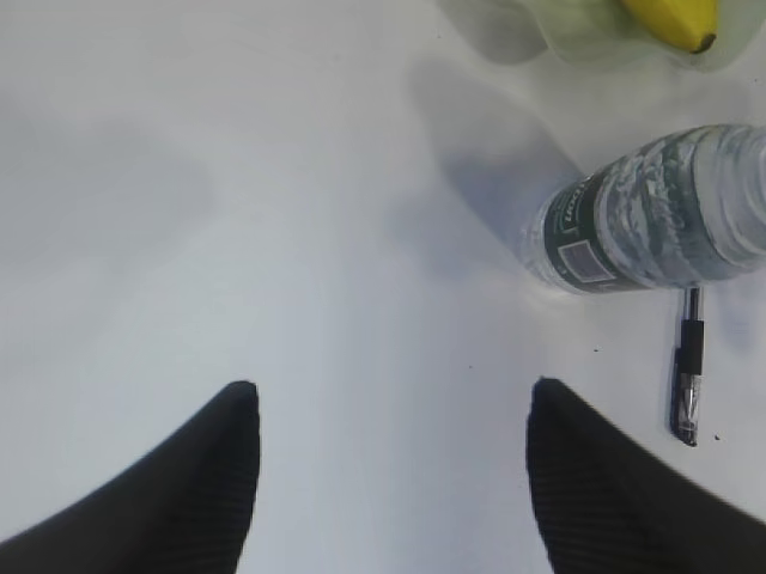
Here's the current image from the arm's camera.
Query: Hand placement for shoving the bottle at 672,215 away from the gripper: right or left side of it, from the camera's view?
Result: Left.
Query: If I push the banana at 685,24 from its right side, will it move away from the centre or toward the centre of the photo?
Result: Toward the centre.
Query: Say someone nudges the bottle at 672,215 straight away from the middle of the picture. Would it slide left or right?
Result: Right.
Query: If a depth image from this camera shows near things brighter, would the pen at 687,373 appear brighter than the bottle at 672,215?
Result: No.
